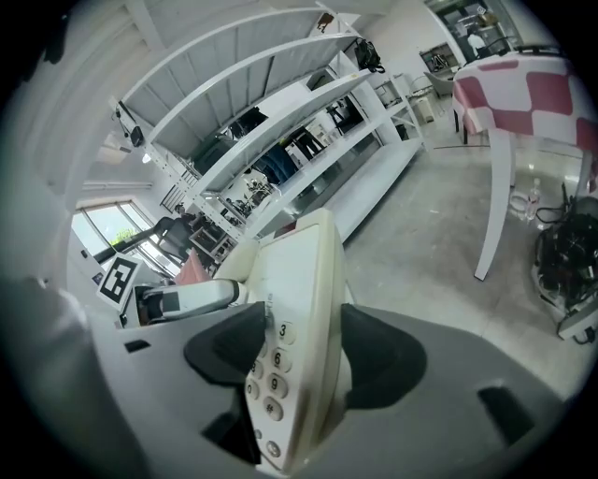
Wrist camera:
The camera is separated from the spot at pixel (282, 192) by 91.6 centimeters.
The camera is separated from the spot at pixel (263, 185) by 608.3 centimeters.
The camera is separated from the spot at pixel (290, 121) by 90.9 centimeters.
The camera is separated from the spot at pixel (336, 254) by 10.5 centimeters.
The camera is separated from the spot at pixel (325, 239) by 10.5 centimeters.
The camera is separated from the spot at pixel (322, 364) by 6.7 centimeters.
